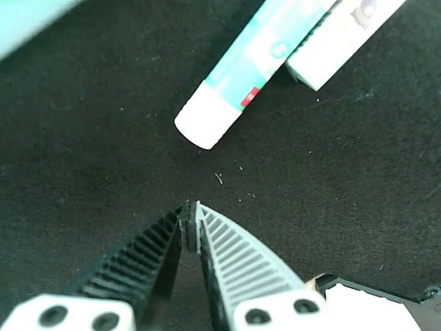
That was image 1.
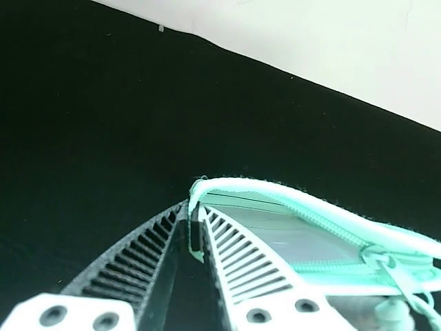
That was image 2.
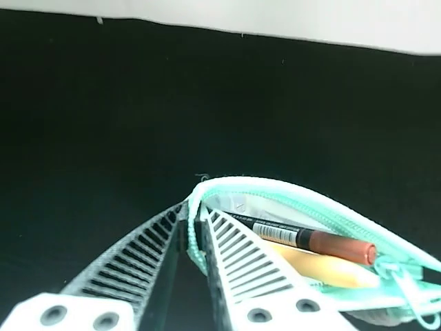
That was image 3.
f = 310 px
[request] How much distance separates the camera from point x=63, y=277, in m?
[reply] 0.306 meters.
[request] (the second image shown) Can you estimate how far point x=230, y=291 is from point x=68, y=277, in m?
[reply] 0.220 meters.
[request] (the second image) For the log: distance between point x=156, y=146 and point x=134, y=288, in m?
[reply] 0.222 meters.
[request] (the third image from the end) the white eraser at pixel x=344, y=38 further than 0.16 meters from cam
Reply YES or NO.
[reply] NO.
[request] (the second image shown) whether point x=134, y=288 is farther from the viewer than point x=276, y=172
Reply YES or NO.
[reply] NO.
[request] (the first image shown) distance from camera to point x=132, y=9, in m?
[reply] 0.132 meters.
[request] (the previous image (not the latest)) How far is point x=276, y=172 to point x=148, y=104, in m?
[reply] 0.145 meters.
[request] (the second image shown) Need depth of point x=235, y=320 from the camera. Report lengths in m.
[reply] 0.075 meters.
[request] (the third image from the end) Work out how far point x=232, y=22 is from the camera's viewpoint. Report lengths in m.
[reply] 0.133 meters.
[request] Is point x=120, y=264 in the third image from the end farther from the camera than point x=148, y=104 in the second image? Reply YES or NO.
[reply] NO.
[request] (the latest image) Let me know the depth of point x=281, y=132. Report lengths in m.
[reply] 0.382 meters.
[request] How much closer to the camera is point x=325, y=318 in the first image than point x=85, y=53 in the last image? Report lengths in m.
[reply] 0.318 meters.
